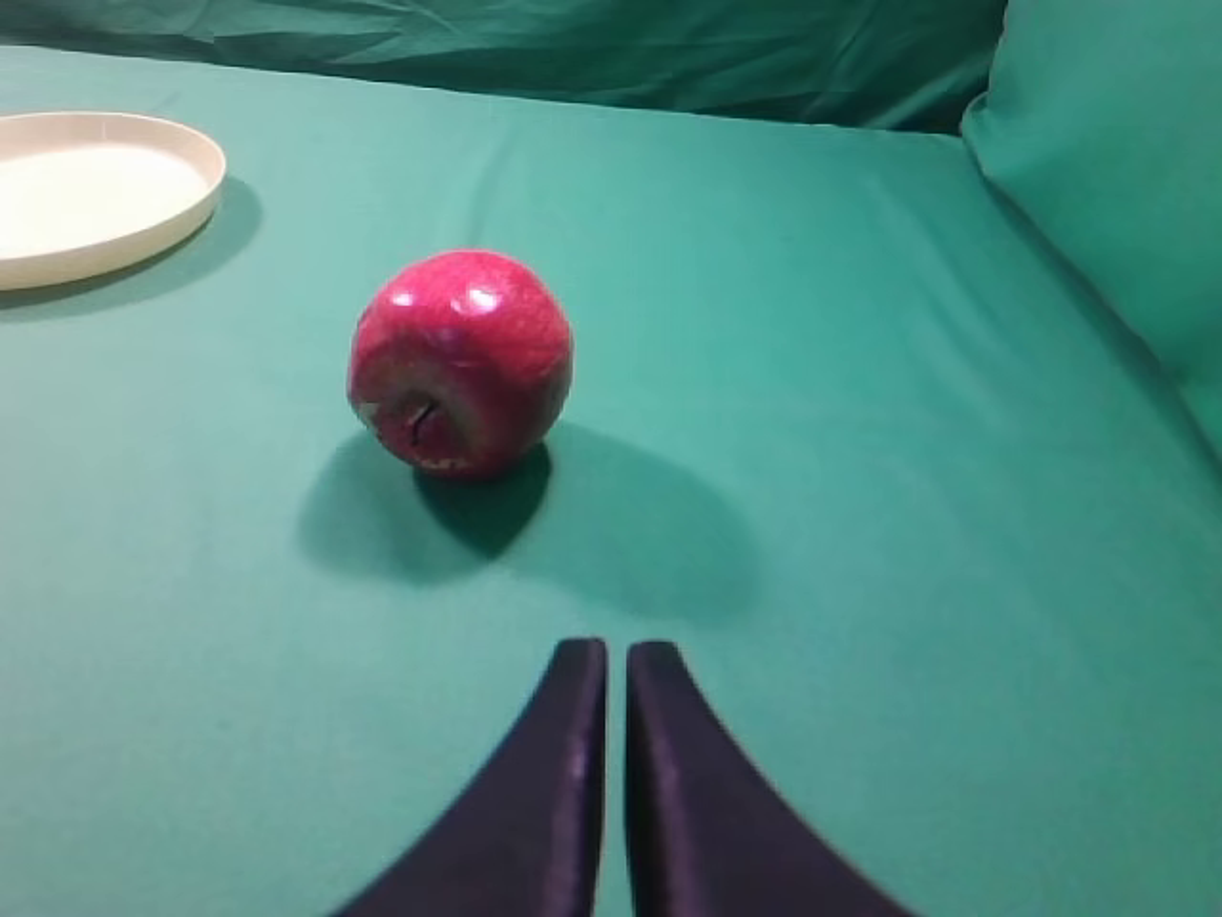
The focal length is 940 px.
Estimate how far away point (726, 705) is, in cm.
27.9
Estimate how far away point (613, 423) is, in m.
0.382
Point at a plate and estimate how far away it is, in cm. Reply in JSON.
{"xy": [96, 201], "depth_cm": 50.1}
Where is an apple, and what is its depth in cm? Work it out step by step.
Position in the image: (461, 363)
Opposite edges: (377, 438), (546, 290)
Span in pixels = sqrt((546 - 377)^2 + (438 - 290)^2) = 225 px
Actual span ≈ 7.8 cm
Depth = focal length * actual span / span in pixels = 940 * 7.8 / 225 = 32.6 cm
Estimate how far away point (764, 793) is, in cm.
8.3
